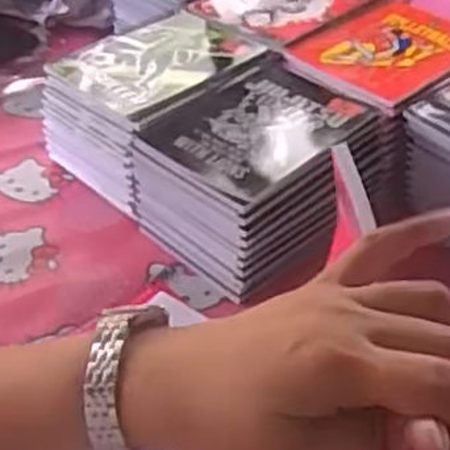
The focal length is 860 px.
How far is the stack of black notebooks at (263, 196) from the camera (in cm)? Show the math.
Edges: (172, 254), (369, 106)
Physical size ~ 24.5 cm
Size in the image = sqrt((369 - 172)**2 + (254 - 106)**2) = 246 px
Distance from the camera = focal length * physical size / size in the image = 860 * 24.5 / 246 = 85.7 cm
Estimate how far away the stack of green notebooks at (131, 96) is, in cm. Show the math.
Edges: (196, 15), (67, 171)
Physical size ~ 22.5 cm
Size in the image = sqrt((196 - 67)**2 + (171 - 15)**2) = 202 px
Distance from the camera = focal length * physical size / size in the image = 860 * 22.5 / 202 = 95.8 cm
